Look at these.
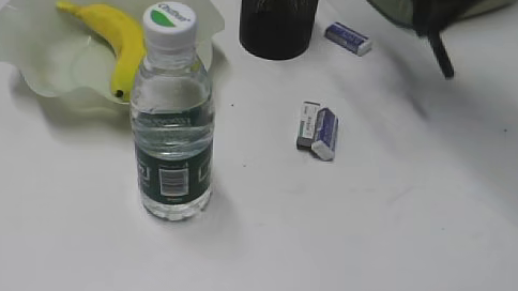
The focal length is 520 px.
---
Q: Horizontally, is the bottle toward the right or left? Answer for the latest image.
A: left
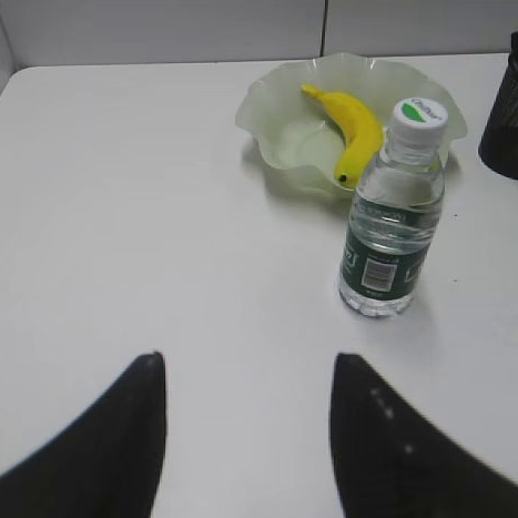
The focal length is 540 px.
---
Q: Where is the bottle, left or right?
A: right
